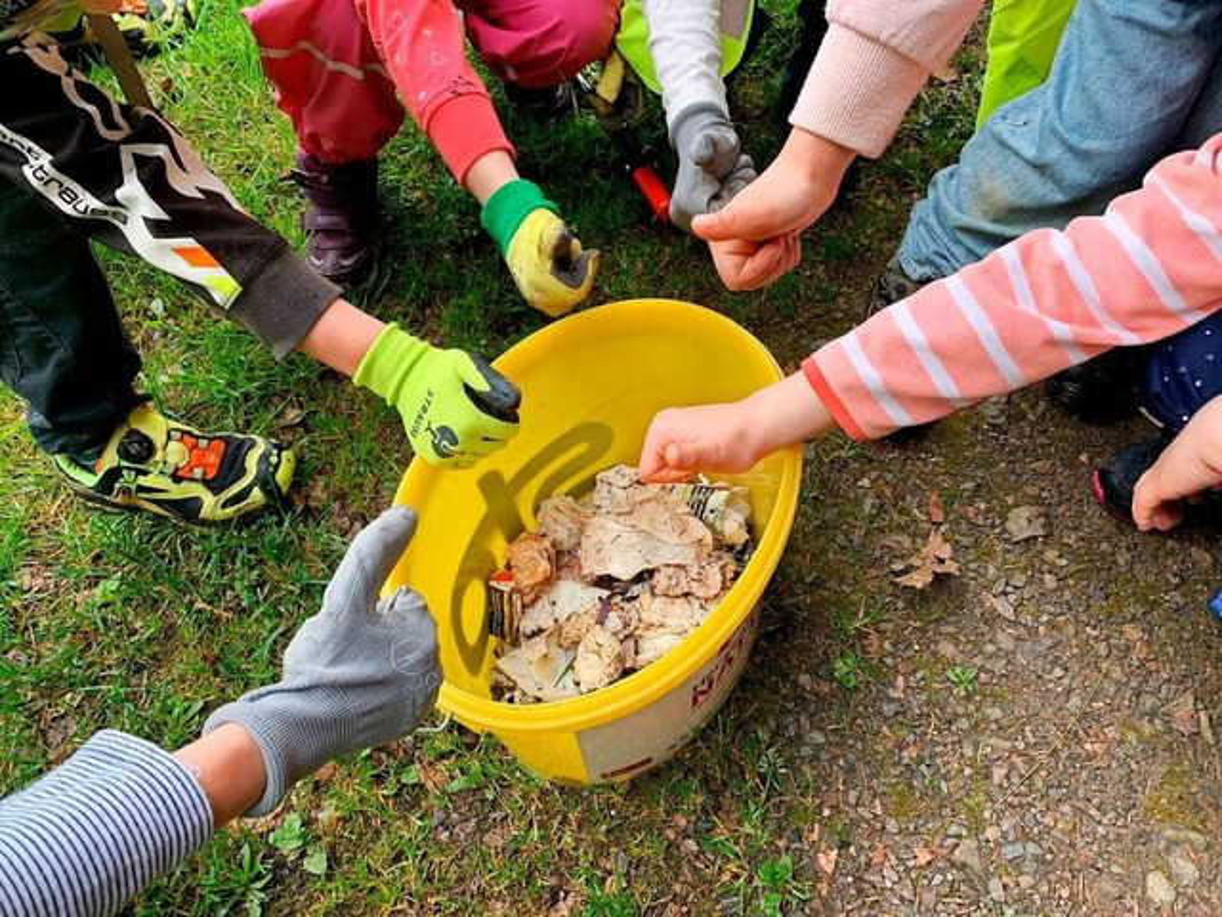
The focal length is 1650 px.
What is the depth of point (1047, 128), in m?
1.138
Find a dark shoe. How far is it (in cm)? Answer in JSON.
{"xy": [182, 470], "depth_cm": 131.1}
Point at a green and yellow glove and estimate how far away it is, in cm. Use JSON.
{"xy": [442, 398], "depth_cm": 110.9}
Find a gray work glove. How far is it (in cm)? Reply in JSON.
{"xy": [346, 667], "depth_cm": 99.0}
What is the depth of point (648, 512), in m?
1.224
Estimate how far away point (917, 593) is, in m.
1.228
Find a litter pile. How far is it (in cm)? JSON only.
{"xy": [611, 581], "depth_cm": 122.2}
